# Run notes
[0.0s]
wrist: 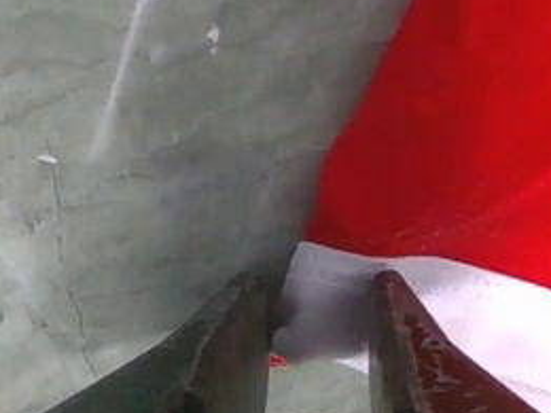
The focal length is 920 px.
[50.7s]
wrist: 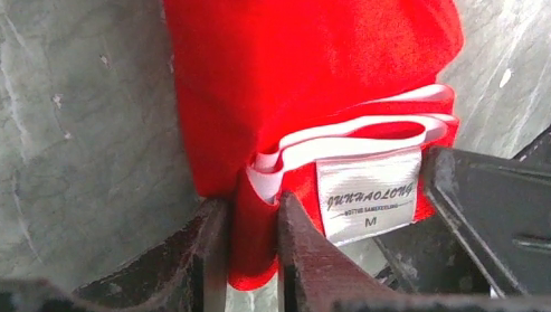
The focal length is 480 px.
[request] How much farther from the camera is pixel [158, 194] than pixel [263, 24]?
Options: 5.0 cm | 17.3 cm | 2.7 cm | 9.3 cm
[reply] 2.7 cm
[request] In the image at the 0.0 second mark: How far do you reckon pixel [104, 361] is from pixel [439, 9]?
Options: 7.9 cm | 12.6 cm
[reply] 7.9 cm
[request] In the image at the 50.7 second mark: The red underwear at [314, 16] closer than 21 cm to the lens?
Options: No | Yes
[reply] Yes
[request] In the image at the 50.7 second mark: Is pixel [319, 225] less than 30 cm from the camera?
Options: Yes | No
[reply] Yes
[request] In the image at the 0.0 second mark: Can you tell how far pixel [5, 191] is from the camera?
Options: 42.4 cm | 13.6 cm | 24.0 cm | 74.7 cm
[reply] 13.6 cm
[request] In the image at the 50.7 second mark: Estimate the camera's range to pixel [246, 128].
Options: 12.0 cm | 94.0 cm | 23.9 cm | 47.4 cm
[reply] 12.0 cm
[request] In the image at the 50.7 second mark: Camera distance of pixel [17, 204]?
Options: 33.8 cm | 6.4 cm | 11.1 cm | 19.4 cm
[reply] 11.1 cm
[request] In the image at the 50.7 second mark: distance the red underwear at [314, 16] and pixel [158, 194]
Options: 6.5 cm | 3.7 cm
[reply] 6.5 cm
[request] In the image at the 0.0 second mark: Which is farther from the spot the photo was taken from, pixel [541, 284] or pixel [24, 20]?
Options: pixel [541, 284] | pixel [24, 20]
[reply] pixel [541, 284]
